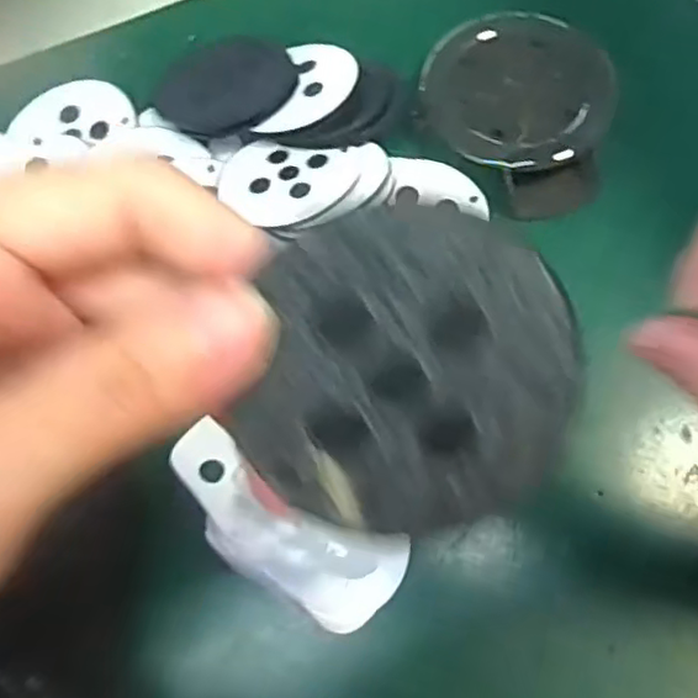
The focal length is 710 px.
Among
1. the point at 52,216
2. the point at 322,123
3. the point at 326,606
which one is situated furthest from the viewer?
the point at 322,123

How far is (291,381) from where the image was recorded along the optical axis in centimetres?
12.4

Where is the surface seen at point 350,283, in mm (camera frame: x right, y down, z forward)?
(0, -11, 119)

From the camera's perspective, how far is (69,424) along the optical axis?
4.06 inches

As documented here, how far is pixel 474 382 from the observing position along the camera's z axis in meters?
0.123

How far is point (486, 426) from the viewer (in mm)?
125

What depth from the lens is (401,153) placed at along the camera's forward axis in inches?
12.99

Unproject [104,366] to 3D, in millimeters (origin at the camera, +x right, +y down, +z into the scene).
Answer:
(-36, 3, 108)

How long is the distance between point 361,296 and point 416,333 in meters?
0.011

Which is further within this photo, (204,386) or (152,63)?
(152,63)

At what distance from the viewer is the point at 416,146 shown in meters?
0.331

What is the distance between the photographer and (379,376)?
0.403 ft

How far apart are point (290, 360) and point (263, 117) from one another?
229 millimetres

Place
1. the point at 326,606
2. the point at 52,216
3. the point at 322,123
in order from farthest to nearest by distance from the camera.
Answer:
the point at 322,123, the point at 326,606, the point at 52,216

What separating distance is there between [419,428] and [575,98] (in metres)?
0.258

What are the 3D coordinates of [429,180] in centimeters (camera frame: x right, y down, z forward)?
(3.8, -7.8, 32.8)

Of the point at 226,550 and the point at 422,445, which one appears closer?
the point at 422,445

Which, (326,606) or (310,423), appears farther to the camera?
(326,606)

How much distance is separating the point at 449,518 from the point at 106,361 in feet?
0.214

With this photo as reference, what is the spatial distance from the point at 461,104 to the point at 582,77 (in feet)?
0.190

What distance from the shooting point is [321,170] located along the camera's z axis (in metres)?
0.317

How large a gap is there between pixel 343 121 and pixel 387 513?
0.237m

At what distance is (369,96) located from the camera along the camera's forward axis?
0.329 metres
